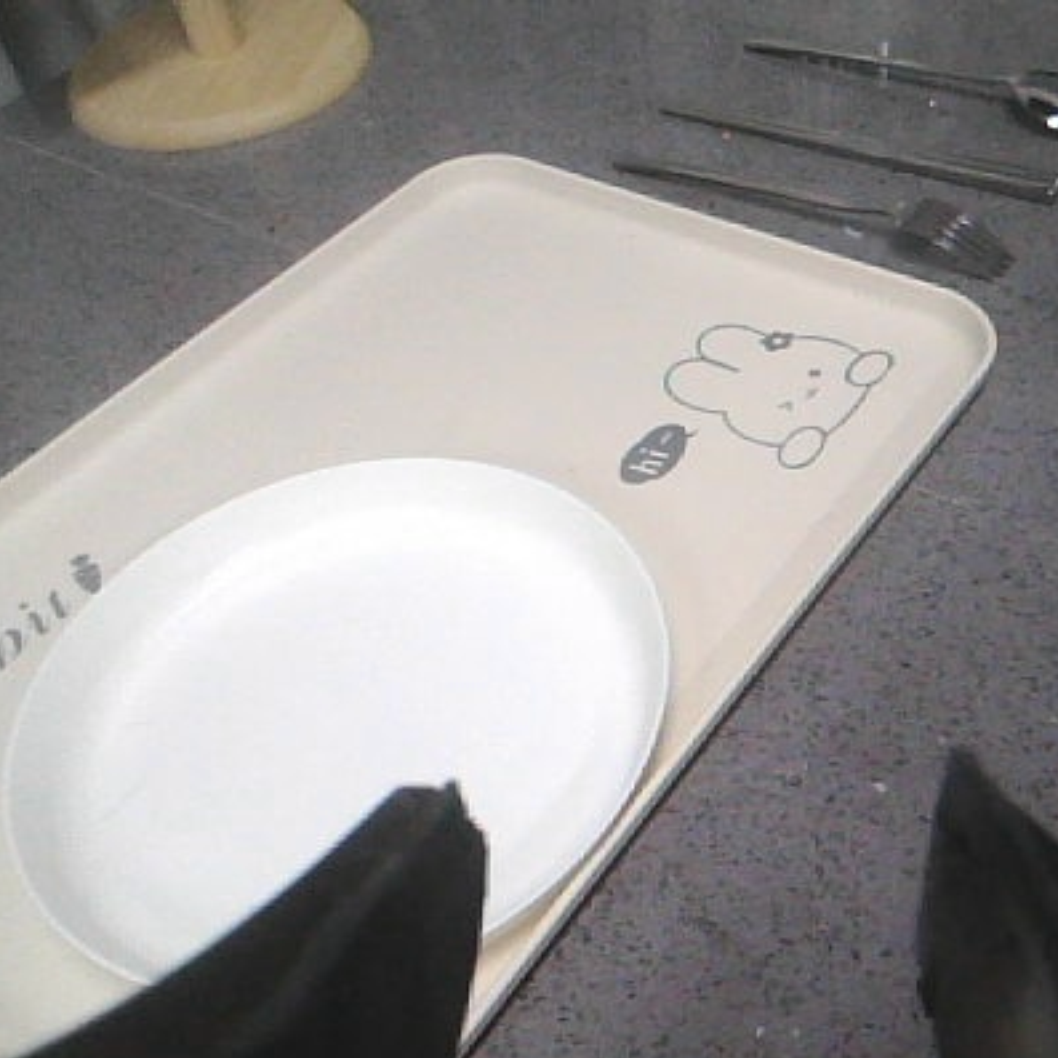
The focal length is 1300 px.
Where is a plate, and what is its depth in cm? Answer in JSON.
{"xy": [366, 627], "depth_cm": 40.1}
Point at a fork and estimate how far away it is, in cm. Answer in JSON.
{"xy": [947, 233], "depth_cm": 51.9}
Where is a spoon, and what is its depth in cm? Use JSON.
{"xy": [1054, 99], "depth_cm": 57.1}
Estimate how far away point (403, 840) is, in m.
0.104
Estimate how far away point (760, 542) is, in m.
0.416
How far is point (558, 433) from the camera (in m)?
0.459
